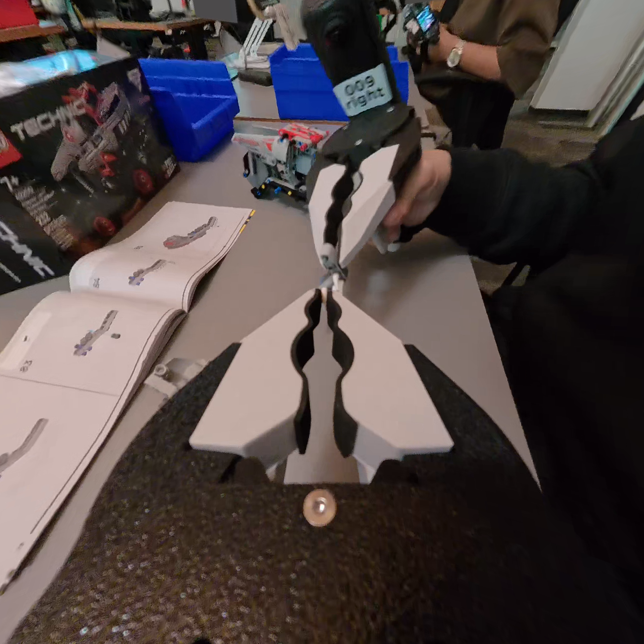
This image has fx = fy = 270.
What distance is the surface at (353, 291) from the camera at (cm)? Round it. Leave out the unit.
28

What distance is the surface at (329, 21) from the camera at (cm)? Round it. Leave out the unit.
18

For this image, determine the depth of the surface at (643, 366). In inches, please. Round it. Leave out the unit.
7

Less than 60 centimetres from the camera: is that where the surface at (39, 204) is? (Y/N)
Y

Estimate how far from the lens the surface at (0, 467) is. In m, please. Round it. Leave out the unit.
0.18

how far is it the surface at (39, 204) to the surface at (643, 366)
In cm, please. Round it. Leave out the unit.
49

